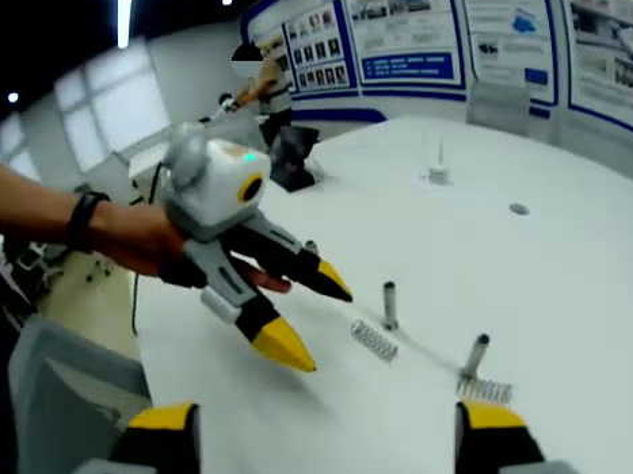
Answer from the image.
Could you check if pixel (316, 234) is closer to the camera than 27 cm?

No.

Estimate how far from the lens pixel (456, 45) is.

164.7 cm.

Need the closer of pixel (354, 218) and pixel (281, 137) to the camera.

Pixel (354, 218).

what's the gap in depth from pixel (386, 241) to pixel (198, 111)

351.8 cm.

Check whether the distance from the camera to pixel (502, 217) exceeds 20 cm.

Yes.

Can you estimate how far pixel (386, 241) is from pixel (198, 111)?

449.9 cm.

